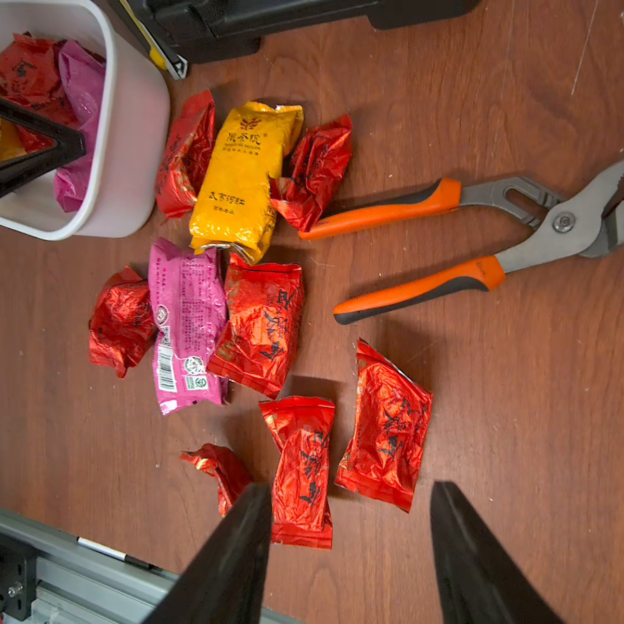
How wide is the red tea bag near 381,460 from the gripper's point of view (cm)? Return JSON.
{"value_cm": 4.6}

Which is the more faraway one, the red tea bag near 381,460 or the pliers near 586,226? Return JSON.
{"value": "red tea bag"}

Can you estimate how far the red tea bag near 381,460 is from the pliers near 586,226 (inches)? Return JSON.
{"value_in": 6.9}

